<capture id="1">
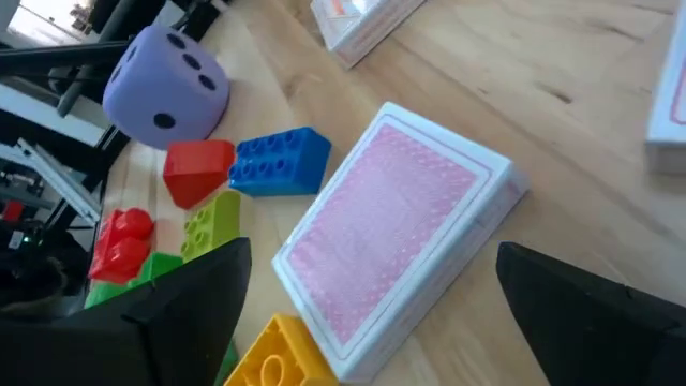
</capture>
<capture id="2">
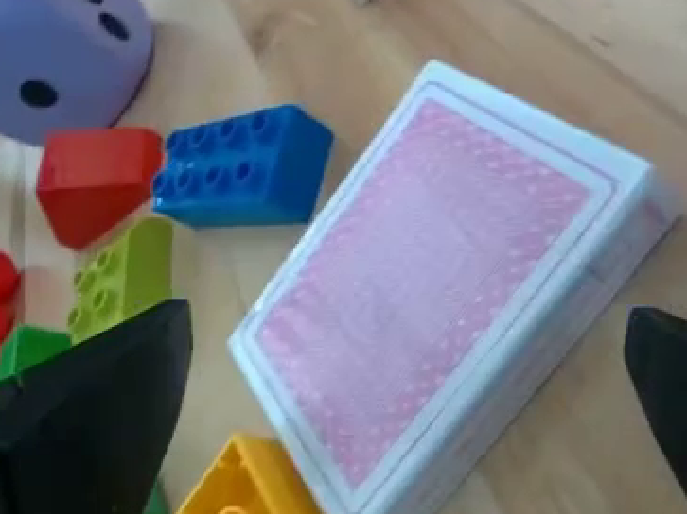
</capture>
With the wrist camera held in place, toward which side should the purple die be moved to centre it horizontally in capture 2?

Right

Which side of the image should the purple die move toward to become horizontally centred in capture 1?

Right

